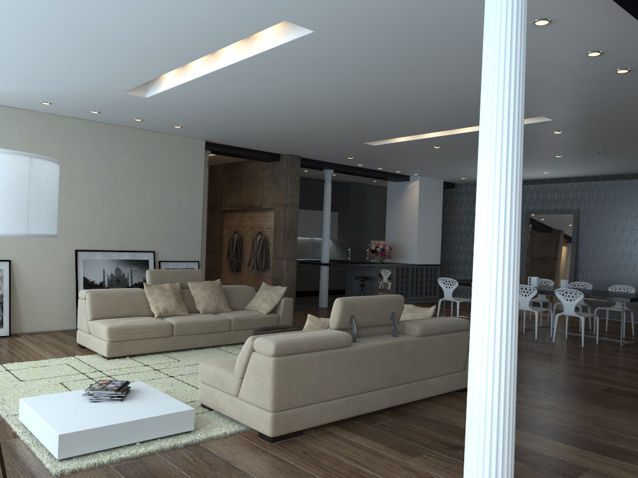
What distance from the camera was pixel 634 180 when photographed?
36.4 ft

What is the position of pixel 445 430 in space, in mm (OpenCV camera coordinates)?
(955, 1443, 4163)

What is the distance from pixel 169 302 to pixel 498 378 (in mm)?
5389

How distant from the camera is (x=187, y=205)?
8.96 metres

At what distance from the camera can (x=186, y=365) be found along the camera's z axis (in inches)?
231

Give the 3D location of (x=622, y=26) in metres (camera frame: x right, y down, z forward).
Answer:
(2.16, -1.51, 3.92)

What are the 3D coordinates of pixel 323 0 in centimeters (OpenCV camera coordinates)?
(3, -159, 369)

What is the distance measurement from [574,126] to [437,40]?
3655mm

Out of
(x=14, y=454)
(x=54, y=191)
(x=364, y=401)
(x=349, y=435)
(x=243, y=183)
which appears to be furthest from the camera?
(x=243, y=183)

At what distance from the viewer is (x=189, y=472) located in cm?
325

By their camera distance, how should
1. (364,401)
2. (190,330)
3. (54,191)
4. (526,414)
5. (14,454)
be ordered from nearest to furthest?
(54,191) → (14,454) → (364,401) → (526,414) → (190,330)

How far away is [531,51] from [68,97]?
5182 millimetres

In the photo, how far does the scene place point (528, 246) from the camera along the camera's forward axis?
499 inches

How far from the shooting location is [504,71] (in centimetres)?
205

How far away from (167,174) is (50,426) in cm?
578

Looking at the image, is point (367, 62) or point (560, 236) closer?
point (367, 62)

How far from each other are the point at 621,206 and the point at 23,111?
10883 mm

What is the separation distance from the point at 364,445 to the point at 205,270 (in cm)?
920

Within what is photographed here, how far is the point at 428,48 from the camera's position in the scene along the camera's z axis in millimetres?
4516

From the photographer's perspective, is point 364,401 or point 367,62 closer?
point 364,401

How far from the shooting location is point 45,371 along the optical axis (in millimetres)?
5383

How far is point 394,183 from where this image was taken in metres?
13.5

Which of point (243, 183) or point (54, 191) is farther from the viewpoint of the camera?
point (243, 183)
